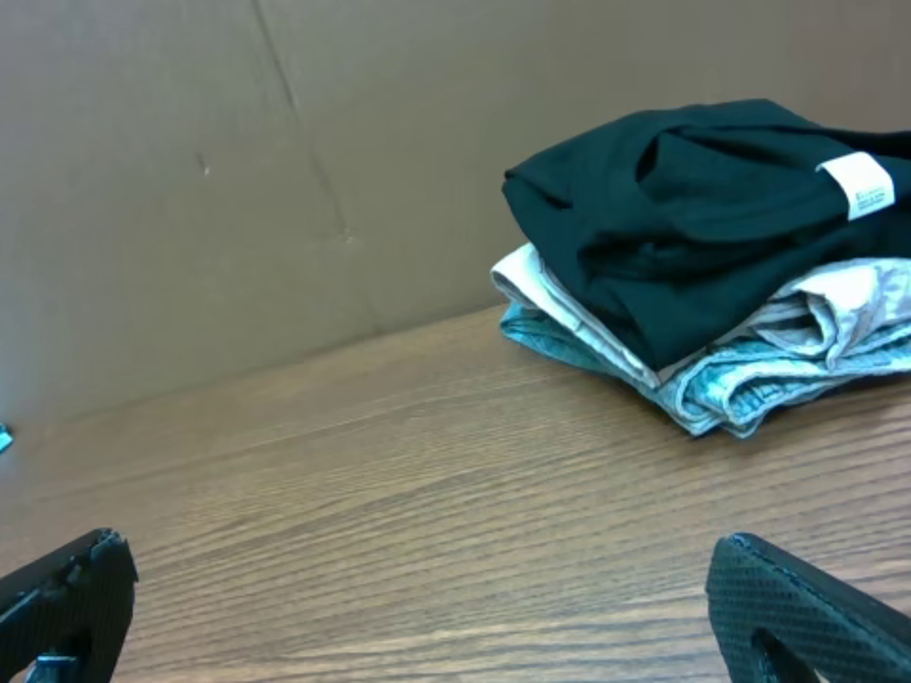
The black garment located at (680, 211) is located 29.6 cm from the end effector's fingertips.
